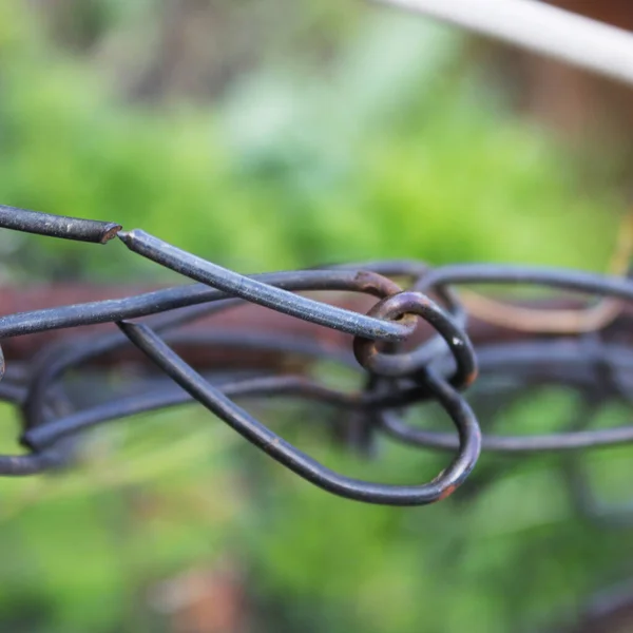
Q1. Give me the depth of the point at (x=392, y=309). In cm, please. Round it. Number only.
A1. 14

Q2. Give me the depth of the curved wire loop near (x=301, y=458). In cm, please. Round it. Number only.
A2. 14

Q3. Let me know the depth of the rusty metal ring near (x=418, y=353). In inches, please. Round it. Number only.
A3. 6

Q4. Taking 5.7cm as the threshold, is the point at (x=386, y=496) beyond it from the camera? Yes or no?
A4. yes

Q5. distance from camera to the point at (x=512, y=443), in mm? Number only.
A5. 178

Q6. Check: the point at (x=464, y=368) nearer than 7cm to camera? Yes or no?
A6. no

